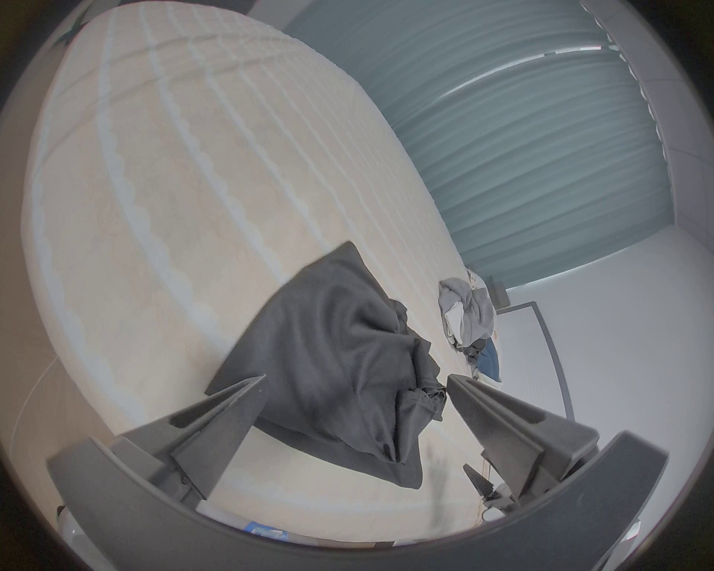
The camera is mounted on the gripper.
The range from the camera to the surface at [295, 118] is 25 centimeters.
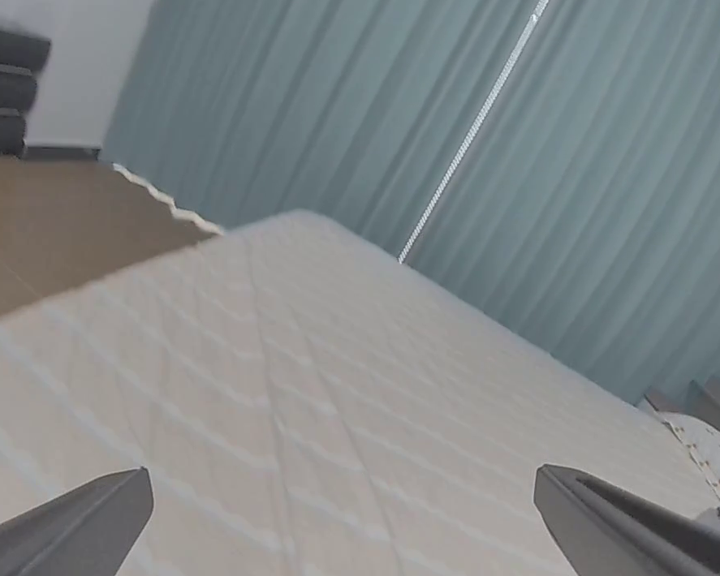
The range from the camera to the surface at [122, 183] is 194 centimeters.
